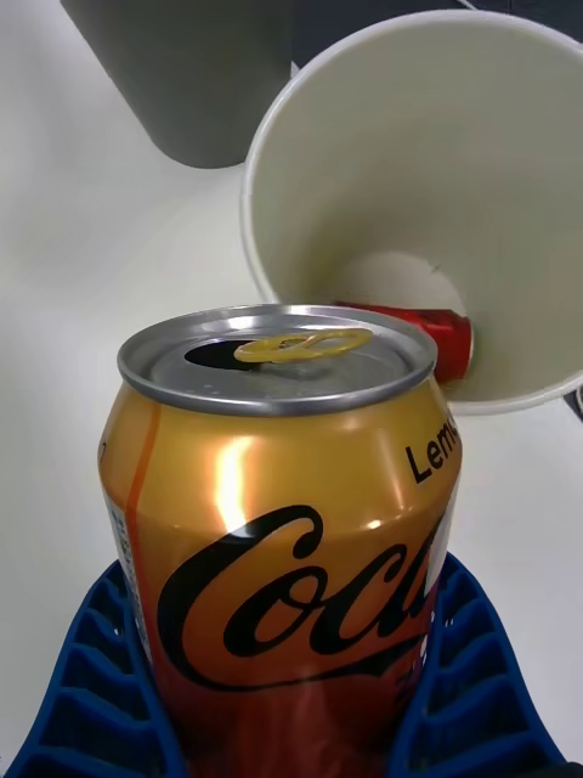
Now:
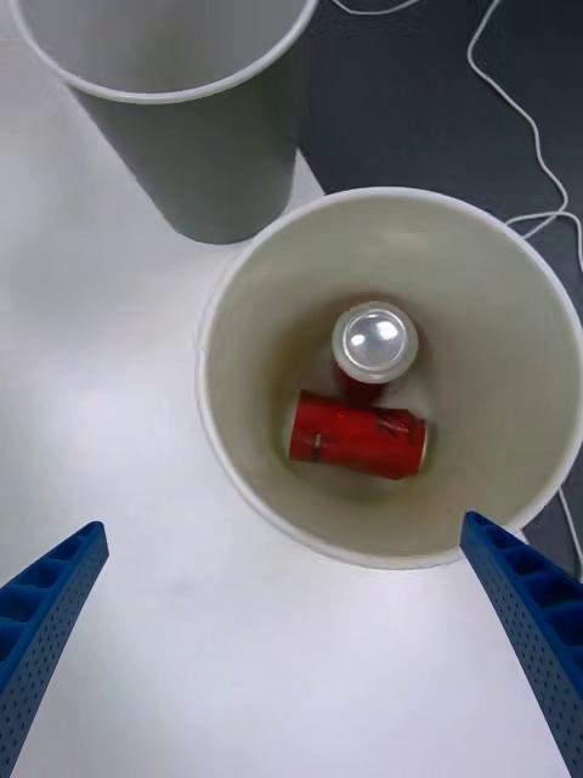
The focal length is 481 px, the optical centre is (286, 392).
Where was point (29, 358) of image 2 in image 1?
[37, 315]
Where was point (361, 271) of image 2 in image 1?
[390, 141]
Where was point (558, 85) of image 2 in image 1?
out of view
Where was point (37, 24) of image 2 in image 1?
out of view
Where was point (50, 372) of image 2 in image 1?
[61, 327]
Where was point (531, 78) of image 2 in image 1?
out of view
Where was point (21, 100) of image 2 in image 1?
out of view
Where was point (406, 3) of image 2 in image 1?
out of view
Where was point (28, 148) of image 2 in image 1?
out of view
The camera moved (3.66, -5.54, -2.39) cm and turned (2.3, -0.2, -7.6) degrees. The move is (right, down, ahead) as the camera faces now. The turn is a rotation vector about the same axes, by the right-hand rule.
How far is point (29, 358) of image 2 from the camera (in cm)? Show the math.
Same point in image 1: (37, 315)
Lens distortion: small
Without the rotation = (37, 315) rotated by (-2.3, 0.2, 7.6) degrees = (52, 303)
Parallax in y = 303 − 358 = -55 px
Pixels from centre = 303 − 392 = -89 px
Depth = (focal length × move down − pixels from centre × move ahead) ÷ parallax = (481 × (-5.54) − (-89) × (-2.39)) ÷ (-55) = (-2664.74 − 212.71) ÷ (-55) = -2877.45 ÷ (-55) = 52.3 cm
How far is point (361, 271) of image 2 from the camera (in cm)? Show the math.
Same point in image 1: (390, 141)
Lens distortion: small
Without the rotation = (390, 141) rotated by (-2.3, 0.2, 7.6) degrees = (420, 180)
Parallax in y = 180 − 271 = -91 px
Pixels from centre = 180 − 392 = -212 px
Depth = (focal length × move down − pixels from centre × move ahead) ÷ parallax = (481 × (-5.54) − (-212) × (-2.39)) ÷ (-91) = (-2664.74 − 506.68) ÷ (-91) = -3171.42 ÷ (-91) = 34.9 cm
